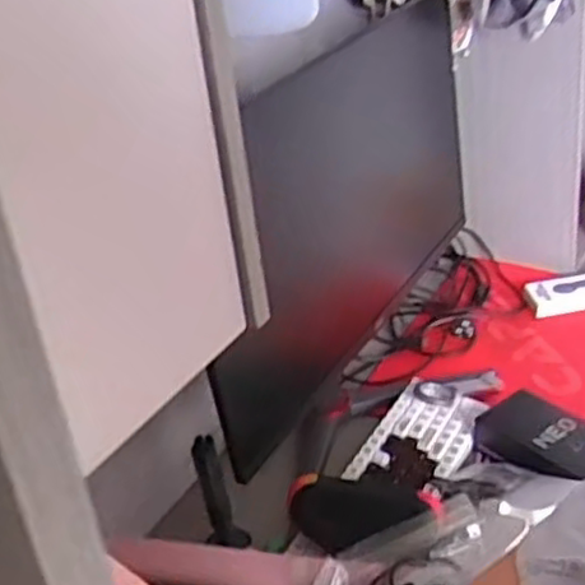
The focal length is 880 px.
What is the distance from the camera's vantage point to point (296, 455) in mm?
1164

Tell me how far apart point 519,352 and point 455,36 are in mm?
462

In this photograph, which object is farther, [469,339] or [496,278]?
[496,278]

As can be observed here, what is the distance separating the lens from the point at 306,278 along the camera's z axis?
1.503 meters

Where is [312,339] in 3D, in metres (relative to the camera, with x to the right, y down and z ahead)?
(0.038, 0.086, 1.595)

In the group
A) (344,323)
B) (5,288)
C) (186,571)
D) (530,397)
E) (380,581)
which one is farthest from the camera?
(344,323)

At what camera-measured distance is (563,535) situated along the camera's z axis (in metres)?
0.396

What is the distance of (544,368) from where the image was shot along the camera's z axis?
47.35 inches

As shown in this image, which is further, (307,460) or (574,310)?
(574,310)

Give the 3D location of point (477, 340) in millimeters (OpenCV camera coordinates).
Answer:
(275, 72, 1291)

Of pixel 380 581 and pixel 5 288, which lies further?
pixel 380 581

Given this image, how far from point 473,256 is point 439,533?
722 millimetres

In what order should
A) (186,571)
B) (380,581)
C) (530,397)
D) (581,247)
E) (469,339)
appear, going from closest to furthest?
(380,581) → (186,571) → (530,397) → (469,339) → (581,247)

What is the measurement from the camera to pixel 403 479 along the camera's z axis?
1.049m

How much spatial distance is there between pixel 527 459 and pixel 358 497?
8.43 inches

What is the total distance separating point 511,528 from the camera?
89.8 cm

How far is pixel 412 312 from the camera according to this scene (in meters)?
1.403

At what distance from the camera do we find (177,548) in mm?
933

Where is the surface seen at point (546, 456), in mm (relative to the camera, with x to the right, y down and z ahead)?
(292, 189, 997)

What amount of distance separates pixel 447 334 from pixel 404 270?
0.932ft

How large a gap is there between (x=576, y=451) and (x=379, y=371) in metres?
0.357

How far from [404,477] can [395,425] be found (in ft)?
0.260

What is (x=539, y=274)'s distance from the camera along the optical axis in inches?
53.42
